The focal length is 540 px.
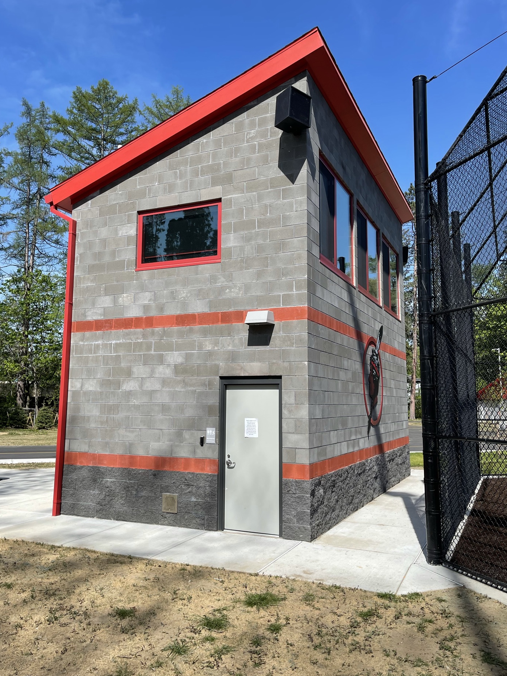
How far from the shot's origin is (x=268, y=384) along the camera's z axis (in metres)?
8.81

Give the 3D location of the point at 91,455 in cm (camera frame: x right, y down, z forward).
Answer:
(-304, 219, 1012)

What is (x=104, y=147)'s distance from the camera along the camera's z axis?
40163 millimetres

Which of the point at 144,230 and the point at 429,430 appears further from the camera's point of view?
the point at 144,230

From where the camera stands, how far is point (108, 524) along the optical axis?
951cm

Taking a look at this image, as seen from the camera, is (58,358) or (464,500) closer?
(464,500)

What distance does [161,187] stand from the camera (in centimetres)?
1010

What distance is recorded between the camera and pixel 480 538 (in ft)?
27.0

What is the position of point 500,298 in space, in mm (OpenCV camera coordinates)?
(2624, -420, 5750)

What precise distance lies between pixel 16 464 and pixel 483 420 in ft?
51.4

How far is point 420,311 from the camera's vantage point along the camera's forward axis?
7366mm

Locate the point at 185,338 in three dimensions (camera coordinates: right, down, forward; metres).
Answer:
(-1.21, 0.01, 9.55)

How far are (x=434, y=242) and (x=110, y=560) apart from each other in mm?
6229

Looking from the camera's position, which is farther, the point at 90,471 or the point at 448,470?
the point at 90,471

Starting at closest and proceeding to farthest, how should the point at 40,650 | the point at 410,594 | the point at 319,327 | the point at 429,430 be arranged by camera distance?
the point at 40,650, the point at 410,594, the point at 429,430, the point at 319,327

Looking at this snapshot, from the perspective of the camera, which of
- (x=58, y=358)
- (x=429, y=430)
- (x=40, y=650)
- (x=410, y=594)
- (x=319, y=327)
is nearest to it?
(x=40, y=650)

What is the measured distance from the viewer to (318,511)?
8.70 meters

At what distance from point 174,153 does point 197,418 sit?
16.2ft

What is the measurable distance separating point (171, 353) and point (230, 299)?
150cm

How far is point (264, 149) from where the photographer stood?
9.16m

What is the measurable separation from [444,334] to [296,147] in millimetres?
3855

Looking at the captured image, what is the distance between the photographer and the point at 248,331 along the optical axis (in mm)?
9031

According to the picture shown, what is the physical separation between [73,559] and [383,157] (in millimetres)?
10902
